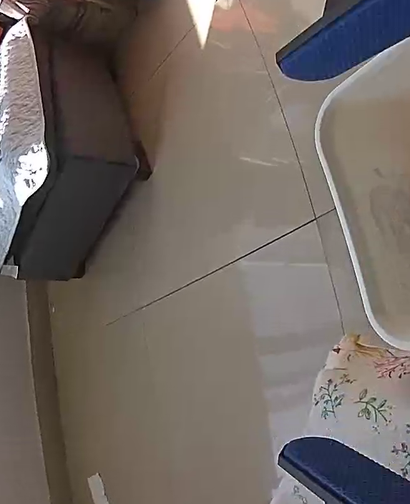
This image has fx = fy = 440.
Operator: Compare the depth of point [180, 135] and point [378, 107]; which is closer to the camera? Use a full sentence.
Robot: Looking at point [180, 135] and point [378, 107], what sits nearer the lens is point [378, 107].
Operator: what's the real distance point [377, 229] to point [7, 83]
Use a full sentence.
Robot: The segment joining point [377, 229] and point [7, 83] has a length of 983 millimetres.
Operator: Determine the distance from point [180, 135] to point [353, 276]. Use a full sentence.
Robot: As the crow flies, point [180, 135] to point [353, 276] is 560 millimetres.
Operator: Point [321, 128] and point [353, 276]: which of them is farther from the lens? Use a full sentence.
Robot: Of the two, point [321, 128] and point [353, 276], the farther is point [353, 276].
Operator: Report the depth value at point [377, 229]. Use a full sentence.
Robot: The distance from the camera to point [377, 229] comes out to 358 millimetres.
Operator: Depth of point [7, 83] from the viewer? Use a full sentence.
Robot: From where the picture was taken, point [7, 83] is about 980 millimetres away.
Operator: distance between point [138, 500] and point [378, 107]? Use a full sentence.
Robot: From point [138, 500] to point [378, 107] it is 1152 millimetres.
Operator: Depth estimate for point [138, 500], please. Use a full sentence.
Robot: Point [138, 500] lies at roughly 1092 millimetres from the camera.
